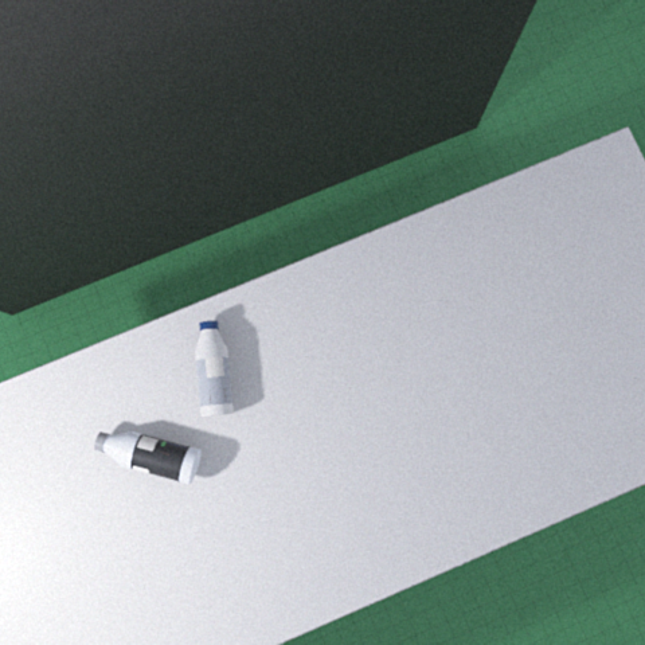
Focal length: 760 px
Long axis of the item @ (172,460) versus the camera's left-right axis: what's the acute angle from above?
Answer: Roughly 15°
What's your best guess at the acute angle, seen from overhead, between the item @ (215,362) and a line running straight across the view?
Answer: Roughly 84°
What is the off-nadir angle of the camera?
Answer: Roughly 8°
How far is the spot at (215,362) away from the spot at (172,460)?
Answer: Roughly 16.0 cm
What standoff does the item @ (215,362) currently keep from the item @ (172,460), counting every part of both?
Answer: Roughly 4.8 cm
